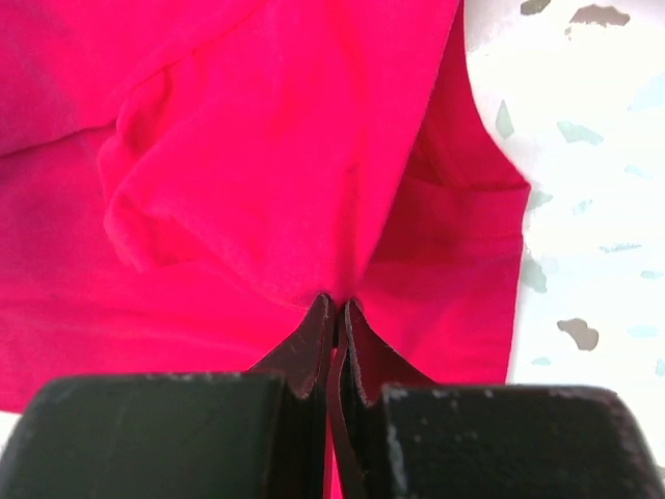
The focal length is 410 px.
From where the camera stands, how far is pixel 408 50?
0.158m

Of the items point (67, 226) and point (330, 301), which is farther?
point (67, 226)

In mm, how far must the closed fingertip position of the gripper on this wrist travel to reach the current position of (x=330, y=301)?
15

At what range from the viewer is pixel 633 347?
18.0 centimetres

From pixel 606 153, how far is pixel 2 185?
1.164ft

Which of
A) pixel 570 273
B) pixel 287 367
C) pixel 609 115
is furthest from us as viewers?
pixel 570 273

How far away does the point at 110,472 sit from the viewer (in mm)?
29

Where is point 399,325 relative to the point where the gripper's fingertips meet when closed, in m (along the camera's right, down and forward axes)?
(0.031, 0.017, 0.054)

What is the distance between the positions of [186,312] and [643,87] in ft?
0.844

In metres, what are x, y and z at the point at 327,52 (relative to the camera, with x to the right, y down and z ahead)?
(-0.005, -0.084, 0.168)

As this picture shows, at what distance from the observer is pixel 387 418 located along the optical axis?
33 millimetres

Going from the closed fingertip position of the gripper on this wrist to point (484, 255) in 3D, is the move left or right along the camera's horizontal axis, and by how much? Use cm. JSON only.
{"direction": "right", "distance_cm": 6.5}

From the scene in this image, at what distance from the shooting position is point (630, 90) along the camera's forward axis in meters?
0.154

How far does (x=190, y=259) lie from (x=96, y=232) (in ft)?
0.265

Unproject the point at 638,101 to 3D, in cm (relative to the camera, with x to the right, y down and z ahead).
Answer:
(11.4, -5.9, 15.4)

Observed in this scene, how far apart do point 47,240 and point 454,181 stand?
0.269 metres

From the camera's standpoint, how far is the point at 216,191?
20.0 cm

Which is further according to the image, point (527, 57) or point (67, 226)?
point (67, 226)

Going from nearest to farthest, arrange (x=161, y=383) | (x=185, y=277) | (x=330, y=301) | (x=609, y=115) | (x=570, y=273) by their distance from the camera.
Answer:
(x=161, y=383)
(x=330, y=301)
(x=609, y=115)
(x=570, y=273)
(x=185, y=277)

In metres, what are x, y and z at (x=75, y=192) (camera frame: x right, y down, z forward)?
(-0.167, -0.040, 0.255)

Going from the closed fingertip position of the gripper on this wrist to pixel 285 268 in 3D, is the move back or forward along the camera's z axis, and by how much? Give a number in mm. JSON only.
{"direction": "forward", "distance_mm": 36}

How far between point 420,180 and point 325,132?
4.6 cm

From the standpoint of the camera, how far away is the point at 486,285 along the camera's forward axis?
0.616 ft

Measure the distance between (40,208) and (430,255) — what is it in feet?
0.840

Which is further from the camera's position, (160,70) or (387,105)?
(160,70)

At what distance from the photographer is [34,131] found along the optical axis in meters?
0.247

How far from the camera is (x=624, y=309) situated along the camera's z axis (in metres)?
0.177
